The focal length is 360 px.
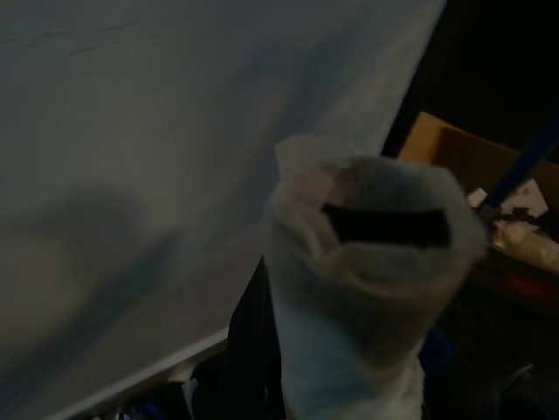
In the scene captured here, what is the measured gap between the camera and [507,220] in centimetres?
82.8

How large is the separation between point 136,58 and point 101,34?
0.023 metres

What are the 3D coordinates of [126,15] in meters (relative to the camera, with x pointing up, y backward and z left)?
(0.103, -0.192, 0.085)

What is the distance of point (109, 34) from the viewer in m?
0.194

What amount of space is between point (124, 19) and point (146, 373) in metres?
0.564

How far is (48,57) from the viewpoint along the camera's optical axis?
0.610ft

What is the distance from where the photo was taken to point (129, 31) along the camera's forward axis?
7.82 inches

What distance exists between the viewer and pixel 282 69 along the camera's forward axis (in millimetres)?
276

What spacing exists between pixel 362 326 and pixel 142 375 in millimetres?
626

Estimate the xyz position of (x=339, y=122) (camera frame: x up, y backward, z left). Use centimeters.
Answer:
(8.7, -36.5, -5.6)

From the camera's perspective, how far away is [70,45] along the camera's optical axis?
188 mm

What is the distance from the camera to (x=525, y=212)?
2.762 ft

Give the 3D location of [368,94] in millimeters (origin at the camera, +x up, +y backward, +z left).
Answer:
(112, -358, -83)

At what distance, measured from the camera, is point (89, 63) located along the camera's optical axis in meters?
0.199

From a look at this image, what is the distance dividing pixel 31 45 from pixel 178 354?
555 mm

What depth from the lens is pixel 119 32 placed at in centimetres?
19.6
